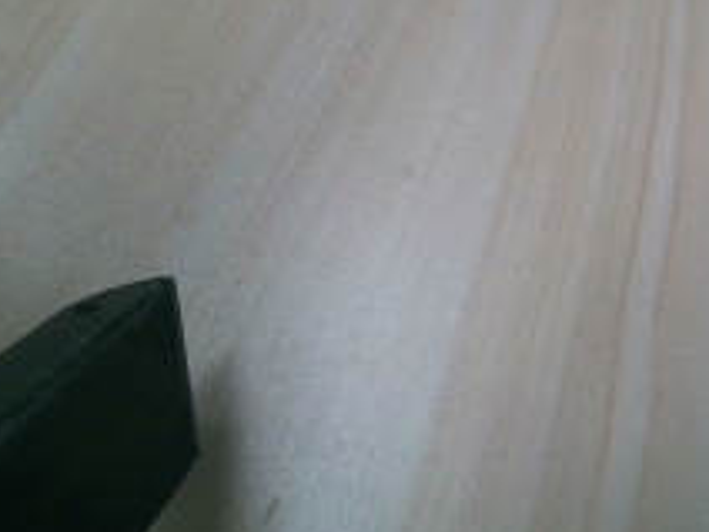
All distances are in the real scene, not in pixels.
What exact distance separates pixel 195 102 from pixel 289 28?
0.071ft

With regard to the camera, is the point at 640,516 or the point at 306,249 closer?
the point at 640,516

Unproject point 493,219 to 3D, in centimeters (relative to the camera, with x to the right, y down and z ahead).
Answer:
(2.2, -0.7, 11.0)

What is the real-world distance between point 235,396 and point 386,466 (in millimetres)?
23

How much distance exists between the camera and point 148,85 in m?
0.130

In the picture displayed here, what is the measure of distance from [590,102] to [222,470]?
8.1cm

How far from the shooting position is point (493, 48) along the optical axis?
4.93 inches

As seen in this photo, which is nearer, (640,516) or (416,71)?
(640,516)

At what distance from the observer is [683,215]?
4.17 inches

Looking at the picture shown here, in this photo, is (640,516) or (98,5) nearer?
(640,516)

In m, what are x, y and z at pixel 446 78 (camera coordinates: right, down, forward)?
(0.016, -0.032, 0.123)

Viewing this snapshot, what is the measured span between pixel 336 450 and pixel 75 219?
0.182 feet

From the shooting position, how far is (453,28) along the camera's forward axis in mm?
128

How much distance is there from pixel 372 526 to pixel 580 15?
0.094m

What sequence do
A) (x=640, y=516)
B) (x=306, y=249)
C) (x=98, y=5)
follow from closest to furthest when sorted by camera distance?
(x=640, y=516), (x=306, y=249), (x=98, y=5)

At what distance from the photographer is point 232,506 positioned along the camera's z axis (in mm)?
96

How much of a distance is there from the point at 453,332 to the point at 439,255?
0.041 ft

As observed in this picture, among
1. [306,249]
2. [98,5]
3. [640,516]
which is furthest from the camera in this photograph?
[98,5]

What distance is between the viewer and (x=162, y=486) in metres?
0.081

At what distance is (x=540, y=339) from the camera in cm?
10.0

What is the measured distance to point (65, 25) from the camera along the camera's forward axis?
0.456ft

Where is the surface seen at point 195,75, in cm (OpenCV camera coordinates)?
(-2.7, -3.3, 13.0)

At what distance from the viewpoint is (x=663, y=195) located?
108 mm
